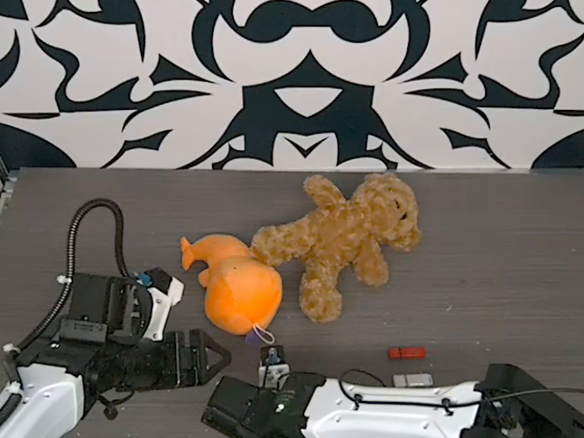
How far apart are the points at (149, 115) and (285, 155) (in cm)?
26.1
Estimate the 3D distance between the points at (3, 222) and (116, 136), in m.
0.26
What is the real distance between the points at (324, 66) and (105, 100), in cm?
38.7
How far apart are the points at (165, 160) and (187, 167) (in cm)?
4.5
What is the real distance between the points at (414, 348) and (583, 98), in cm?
55.6
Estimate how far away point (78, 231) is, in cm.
69.7
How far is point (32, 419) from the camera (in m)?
0.54
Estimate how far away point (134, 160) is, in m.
1.24
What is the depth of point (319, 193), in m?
1.05
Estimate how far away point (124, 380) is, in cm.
72.6
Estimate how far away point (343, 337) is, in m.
1.00
